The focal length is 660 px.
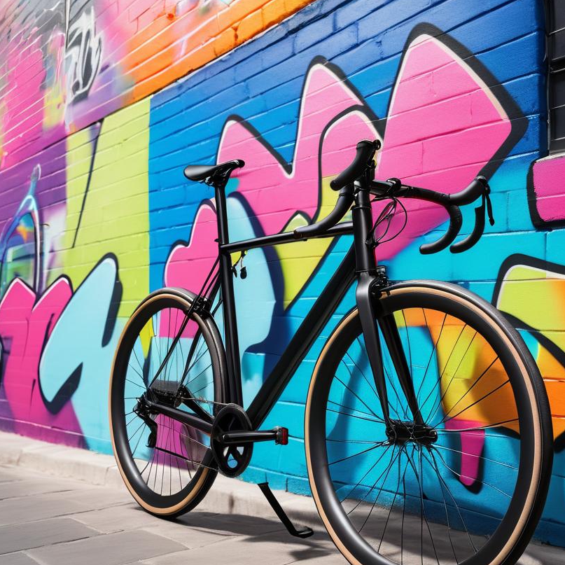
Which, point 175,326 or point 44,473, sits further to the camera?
point 44,473

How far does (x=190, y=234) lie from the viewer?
3.92 metres

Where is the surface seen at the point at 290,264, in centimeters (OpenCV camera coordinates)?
(4, -9, 325)

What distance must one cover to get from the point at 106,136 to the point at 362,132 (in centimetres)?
255

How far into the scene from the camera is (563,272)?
220cm

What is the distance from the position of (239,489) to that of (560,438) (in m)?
1.56

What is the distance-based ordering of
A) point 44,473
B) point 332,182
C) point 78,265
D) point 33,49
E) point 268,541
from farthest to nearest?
1. point 33,49
2. point 78,265
3. point 44,473
4. point 268,541
5. point 332,182

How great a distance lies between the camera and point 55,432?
5026 millimetres

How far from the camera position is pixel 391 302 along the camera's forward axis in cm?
206

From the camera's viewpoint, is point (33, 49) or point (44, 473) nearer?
point (44, 473)

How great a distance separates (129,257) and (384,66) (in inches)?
89.5

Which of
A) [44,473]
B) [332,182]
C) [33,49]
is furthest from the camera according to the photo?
[33,49]

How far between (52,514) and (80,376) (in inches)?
69.3

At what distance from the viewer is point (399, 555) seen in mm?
2279

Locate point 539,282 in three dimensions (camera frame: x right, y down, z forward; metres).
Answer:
(0.89, 0.00, 2.26)

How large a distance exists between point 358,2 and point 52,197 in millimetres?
3366

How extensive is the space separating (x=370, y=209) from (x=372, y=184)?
3.2 inches

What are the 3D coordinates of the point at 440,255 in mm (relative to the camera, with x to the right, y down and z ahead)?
(625, -108, 2615)

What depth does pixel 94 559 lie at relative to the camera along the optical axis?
7.88 ft

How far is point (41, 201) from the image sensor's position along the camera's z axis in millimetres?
5687

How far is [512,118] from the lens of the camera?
2.40 m

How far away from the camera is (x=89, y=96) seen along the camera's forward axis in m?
5.16
